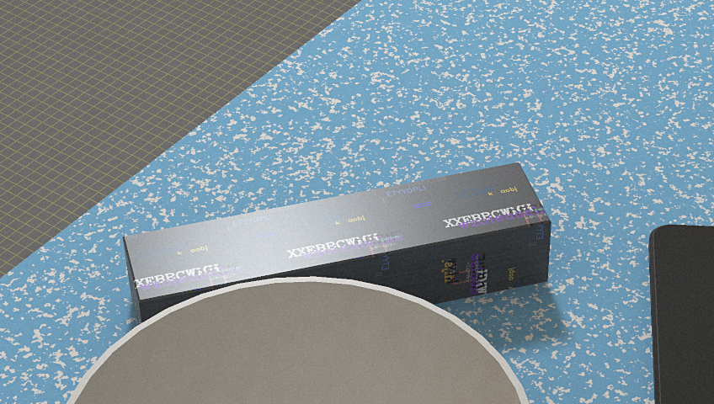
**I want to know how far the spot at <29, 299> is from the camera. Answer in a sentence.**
In this image, the depth of the spot at <29, 299> is roughly 0.798 m.

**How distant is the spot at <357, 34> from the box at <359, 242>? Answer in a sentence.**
The actual distance between the box at <359, 242> and the spot at <357, 34> is close to 0.217 m.

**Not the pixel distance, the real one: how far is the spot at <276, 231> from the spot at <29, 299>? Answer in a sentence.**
Taking depth into account, the spot at <276, 231> and the spot at <29, 299> are 0.120 m apart.

